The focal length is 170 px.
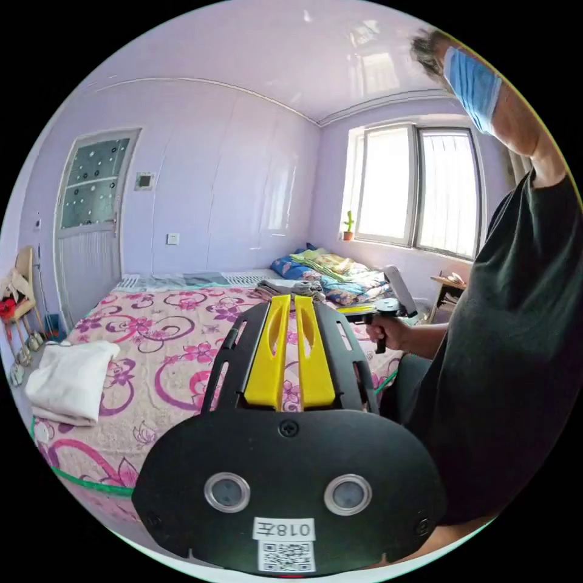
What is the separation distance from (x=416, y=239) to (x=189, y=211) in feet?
8.410

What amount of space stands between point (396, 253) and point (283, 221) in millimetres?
1540

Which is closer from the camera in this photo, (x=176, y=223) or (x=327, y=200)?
(x=176, y=223)

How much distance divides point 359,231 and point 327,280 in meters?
1.028

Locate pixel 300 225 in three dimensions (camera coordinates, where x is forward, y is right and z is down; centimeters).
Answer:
(249.8, 12.1, -107.9)

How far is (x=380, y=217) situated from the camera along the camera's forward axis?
179.5 centimetres

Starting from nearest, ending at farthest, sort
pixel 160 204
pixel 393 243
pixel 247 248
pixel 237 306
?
1. pixel 237 306
2. pixel 160 204
3. pixel 393 243
4. pixel 247 248

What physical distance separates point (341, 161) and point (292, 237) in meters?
1.377

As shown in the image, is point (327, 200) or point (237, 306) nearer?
point (237, 306)

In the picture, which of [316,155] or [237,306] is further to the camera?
[316,155]

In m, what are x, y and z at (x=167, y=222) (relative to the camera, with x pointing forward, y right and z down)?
(1.437, -1.341, -0.784)

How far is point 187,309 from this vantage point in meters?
0.876

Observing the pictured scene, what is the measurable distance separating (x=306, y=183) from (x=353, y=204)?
2.672 ft

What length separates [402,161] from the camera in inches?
56.04

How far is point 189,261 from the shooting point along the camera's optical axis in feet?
5.623

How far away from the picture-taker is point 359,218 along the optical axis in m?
2.002

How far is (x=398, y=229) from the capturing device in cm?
165.8

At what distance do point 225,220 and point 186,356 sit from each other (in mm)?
1761

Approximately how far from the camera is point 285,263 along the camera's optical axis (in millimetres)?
2047

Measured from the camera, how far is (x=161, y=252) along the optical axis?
1.489m

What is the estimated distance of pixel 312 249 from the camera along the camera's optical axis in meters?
2.399

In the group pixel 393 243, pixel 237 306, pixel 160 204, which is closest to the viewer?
pixel 237 306

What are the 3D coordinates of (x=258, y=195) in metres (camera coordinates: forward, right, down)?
(1.954, -0.446, -1.293)
